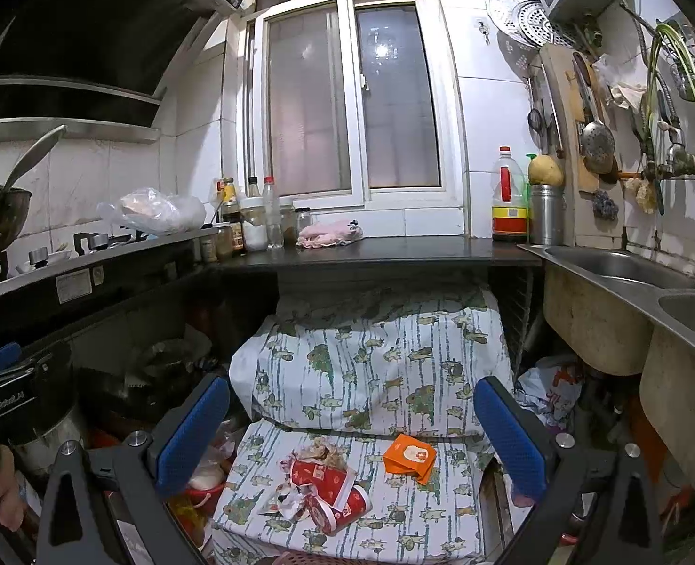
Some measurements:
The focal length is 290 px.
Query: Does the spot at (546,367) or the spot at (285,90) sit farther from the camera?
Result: The spot at (285,90)
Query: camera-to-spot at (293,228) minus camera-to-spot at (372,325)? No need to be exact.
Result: 33 cm
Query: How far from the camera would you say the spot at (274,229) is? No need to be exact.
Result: 90 cm
